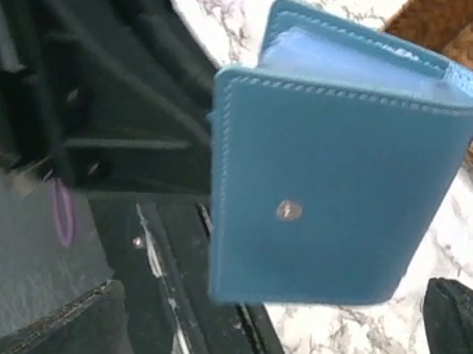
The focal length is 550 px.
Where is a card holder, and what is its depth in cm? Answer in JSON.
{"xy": [343, 136], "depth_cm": 15.8}
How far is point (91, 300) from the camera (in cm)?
12.8
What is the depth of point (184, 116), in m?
0.19
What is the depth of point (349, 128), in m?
0.16
